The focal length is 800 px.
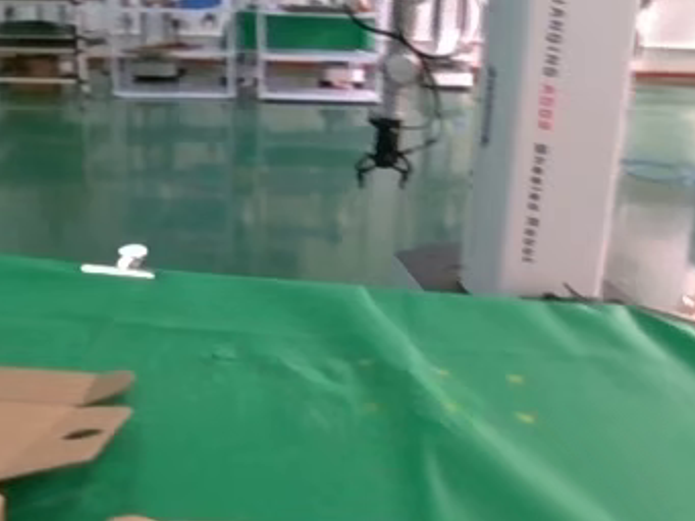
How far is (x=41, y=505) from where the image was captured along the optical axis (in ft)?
1.485

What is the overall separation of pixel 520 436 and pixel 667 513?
10.4 centimetres

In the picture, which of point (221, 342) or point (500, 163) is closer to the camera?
point (221, 342)

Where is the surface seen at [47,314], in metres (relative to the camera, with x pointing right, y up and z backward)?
(-0.266, -0.048, -0.692)

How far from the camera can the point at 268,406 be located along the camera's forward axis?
0.574 metres

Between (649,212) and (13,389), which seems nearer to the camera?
(13,389)

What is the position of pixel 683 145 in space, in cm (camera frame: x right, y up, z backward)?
(181.2, 62.5, -445.0)

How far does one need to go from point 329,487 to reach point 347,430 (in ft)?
0.217

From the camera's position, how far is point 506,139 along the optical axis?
59.47 inches

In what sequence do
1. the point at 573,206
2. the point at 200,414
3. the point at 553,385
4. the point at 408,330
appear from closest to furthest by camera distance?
the point at 200,414 → the point at 553,385 → the point at 408,330 → the point at 573,206

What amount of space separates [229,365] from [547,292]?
1062 mm

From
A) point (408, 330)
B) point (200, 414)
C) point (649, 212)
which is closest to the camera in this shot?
point (200, 414)

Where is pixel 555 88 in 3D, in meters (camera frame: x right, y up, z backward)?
(0.371, 0.310, -1.460)

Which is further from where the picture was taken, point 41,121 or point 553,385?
point 41,121

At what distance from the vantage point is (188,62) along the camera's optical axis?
5.283 metres

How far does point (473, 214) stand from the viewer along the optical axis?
1657mm

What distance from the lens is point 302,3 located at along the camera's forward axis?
196.54 inches

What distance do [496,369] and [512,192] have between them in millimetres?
905

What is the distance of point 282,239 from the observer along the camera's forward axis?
283.3 centimetres

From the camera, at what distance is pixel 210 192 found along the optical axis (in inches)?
130.81

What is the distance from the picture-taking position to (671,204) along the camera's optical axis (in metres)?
3.410

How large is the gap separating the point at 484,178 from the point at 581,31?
1.078 feet

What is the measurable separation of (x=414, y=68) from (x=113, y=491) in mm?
1648
